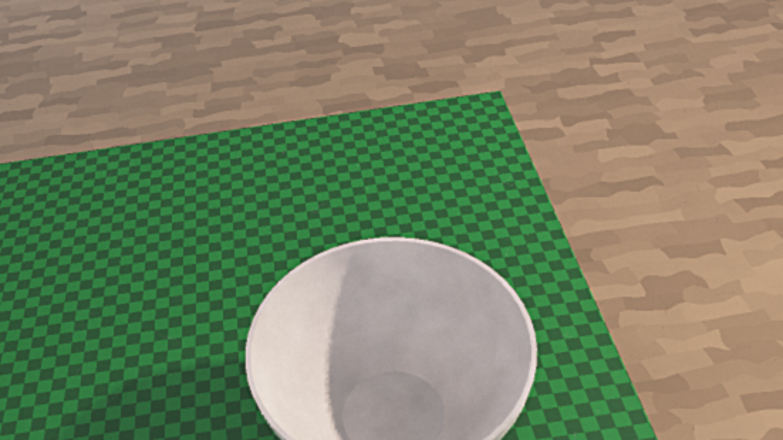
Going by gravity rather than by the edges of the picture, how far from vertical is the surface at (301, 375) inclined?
38°
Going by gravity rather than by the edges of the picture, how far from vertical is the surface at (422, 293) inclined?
30°
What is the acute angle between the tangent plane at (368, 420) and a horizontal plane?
0°
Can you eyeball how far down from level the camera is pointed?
45°
